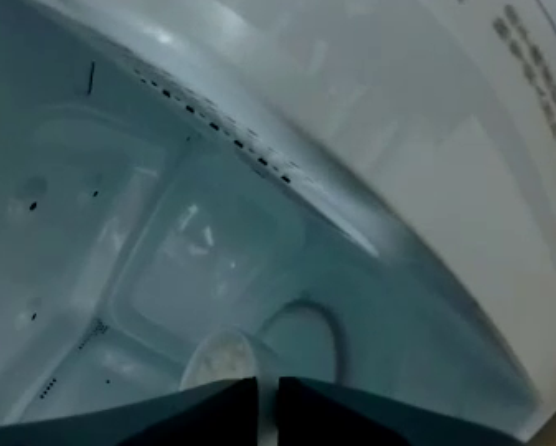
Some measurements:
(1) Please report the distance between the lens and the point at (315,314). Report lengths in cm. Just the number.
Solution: 20.0
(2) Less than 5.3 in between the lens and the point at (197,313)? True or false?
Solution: false
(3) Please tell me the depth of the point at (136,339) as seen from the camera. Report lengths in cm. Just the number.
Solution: 30.8
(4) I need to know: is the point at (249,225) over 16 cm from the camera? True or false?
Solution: true
